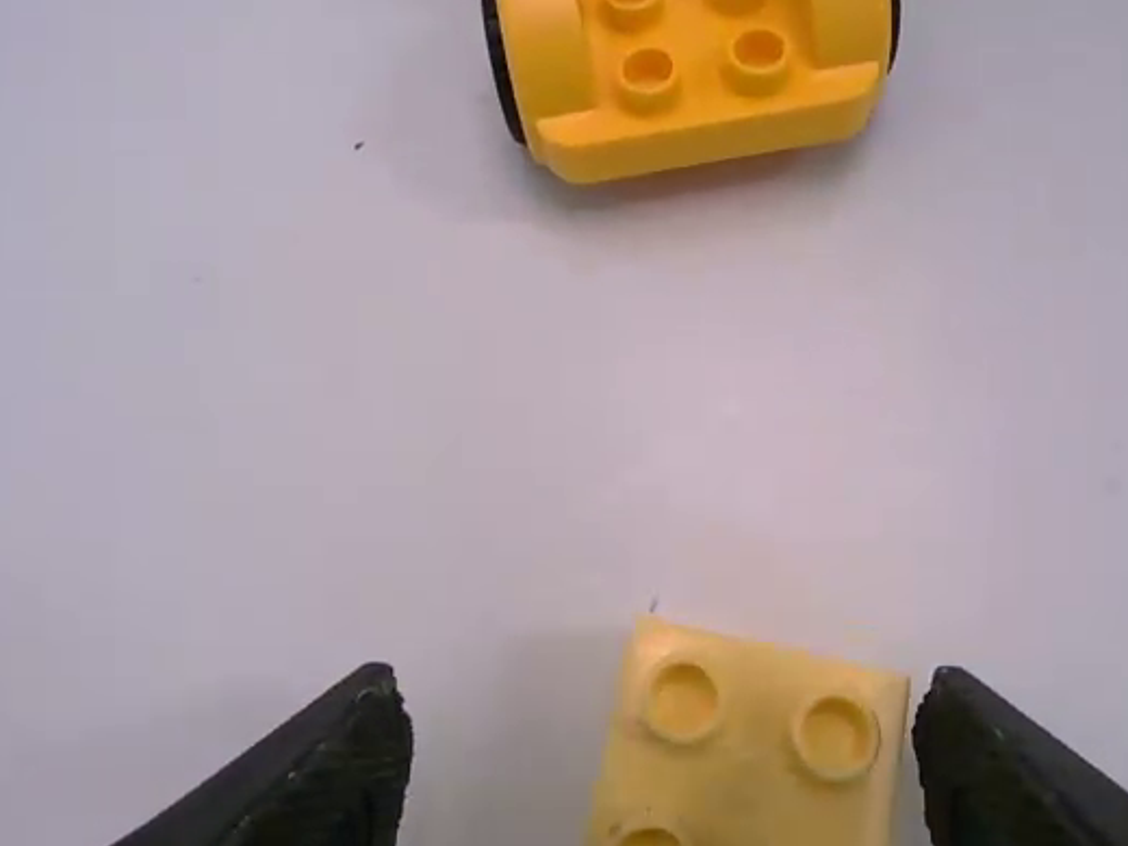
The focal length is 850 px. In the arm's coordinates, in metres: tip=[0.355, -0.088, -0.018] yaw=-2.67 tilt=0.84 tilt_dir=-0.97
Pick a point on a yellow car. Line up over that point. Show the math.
Yellow car: pixel (714, 133)
Where the gripper would land: (658, 714)
Error right in the picture ≈ 0.009 m
Error up in the picture ≈ 0.079 m
Picture right, in the arm's axes = (cos(yaw), sin(yaw)) = (cos(-2.67), sin(-2.67)) = (-0.891, -0.454)
Picture up, in the arm's axes = (-sin(yaw), cos(yaw)) = (0.454, -0.891)
Move = error right · picture right + error up · picture up = 0.009 · (-0.891, -0.454) + 0.079 · (0.454, -0.891) = (0.028, -0.074) m
Target = tip + move = (0.355, -0.088) + (0.028, -0.074) = (0.383, -0.162) m
Distance to move = √(0.028² + (-0.074)²) = 0.079 m
Lined up before moving (within 0.02 m)? 0.079 ≥ 0.02, so no
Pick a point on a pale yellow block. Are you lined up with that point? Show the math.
Pale yellow block: pixel (753, 808)
Where the gripper would land: (658, 714)
Error right in the picture ≈ 0.011 m
Error up in the picture ≈ -0.010 m
Picture right, in the arm's axes = (cos(yaw), sin(yaw)) = (cos(-2.67), sin(-2.67)) = (-0.891, -0.454)
Picture up, in the arm's axes = (-sin(yaw), cos(yaw)) = (0.454, -0.891)
Move = error right · picture right + error up · picture up = 0.011 · (-0.891, -0.454) + (-0.010) · (0.454, -0.891) = (-0.014, 0.004) m
Target = tip + move = (0.355, -0.088) + (-0.014, 0.004) = (0.341, -0.084) m
Distance to move = √((-0.014)² + 0.004²) = 0.015 m
Lined up (within 0.02 m)? 0.015 < 0.02, so yes
